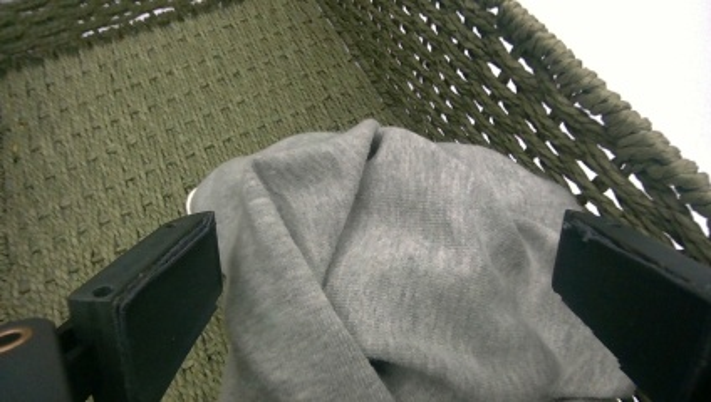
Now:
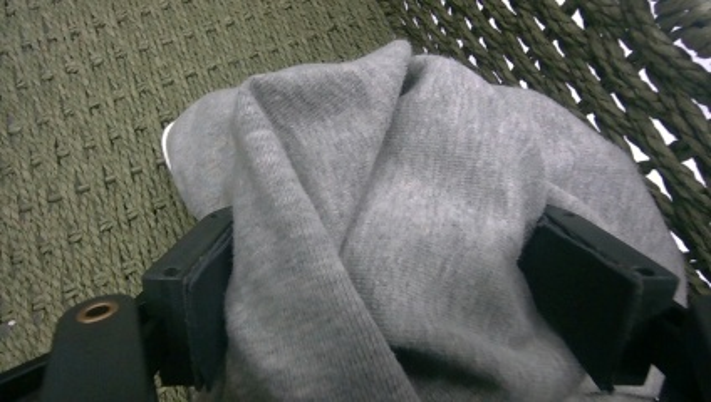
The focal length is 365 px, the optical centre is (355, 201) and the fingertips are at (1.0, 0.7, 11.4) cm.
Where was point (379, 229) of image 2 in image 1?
[351, 268]
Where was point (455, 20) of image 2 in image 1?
[425, 87]
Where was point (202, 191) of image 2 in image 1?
[221, 245]
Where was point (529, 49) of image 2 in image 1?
[482, 109]
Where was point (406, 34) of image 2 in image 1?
[391, 98]
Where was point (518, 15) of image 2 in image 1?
[470, 84]
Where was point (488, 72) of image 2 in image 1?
[457, 127]
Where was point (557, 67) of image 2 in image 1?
[504, 123]
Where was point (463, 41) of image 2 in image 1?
[434, 103]
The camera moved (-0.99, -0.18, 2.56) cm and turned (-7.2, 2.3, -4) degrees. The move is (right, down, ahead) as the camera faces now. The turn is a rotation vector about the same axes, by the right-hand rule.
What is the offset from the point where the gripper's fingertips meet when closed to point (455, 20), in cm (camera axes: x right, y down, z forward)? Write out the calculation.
Same point in image 1: (425, 87)
Lens distortion: small
Without the rotation = (425, 87) rotated by (7.2, -2.3, 4) degrees = (423, 40)
Shift in x = 423 - 455 = -32 px
Pixels from centre = 423 - 355 = 68 px
Depth = (focal length * move right - pixels from centre * move ahead) / shift = (365 * (-0.99) - 68 * 2.56) / (-32) = (-361.35 - 174.08) / (-32) = -535.43 / (-32) = 16.7 cm
Right of the camera = (x - centre x) * depth / focal length = (455 - 355) * 16.7 / 365 = 4.6 cm
Down from the camera = (y - centre y) * depth / focal length = (20 - 201) * 16.7 / 365 = -8.3 cm
Offset = (right, down, depth) - fingertips = (4.6, -8.3, 16.7) - (1.0, 0.7, 11.4) = (3.6, -9.0, 5.3) cm
Between the fingers? no
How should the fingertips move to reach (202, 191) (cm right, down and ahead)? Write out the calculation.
Same point in image 1: (221, 245)
Lens distortion: small
Without the rotation = (221, 245) rotated by (7.2, -2.3, 4) degrees = (204, 189)
Shift in x = 204 - 202 = 2 px, too small to triangulate
Estimated depth ≈ 13.1 cm
Right of the camera = (x - centre x) * depth / focal length = (202 - 355) * 13.1 / 365 = -5.5 cm
Down from the camera = (y - centre y) * depth / focal length = (191 - 201) * 13.1 / 365 = -0.4 cm
Offset = (right, down, depth) - fingertips = (-5.5, -0.4, 13.1) - (1.0, 0.7, 11.4) = (-6.5, -1.1, 1.7) cm
Between the fingers? no
